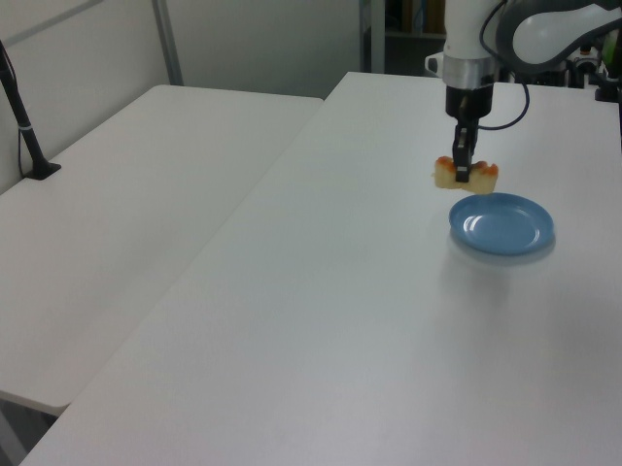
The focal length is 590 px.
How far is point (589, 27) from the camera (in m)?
0.763
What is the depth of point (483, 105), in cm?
94.8
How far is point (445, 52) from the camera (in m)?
0.925
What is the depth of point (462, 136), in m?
0.972
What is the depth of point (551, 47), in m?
0.776
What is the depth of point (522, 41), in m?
0.780
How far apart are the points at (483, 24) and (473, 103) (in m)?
0.125
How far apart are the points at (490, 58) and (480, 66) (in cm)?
1.8
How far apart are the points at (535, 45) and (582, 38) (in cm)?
6.1
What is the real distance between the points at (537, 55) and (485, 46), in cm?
11.9
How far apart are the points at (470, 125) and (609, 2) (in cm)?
27.6
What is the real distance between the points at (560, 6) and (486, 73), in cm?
16.5
